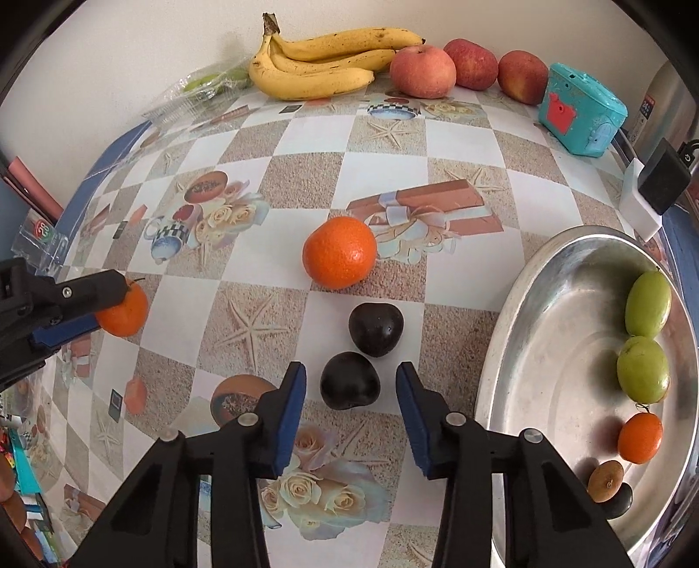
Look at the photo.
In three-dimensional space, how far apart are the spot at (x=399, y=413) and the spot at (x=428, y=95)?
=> 28.8 cm.
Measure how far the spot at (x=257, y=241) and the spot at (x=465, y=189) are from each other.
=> 15.0 cm.
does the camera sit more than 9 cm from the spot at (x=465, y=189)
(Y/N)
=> Y.
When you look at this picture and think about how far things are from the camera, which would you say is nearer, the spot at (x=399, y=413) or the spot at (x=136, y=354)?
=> The spot at (x=399, y=413).
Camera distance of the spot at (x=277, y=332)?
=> 14.8 cm.
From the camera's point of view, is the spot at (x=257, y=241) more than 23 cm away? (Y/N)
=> N.
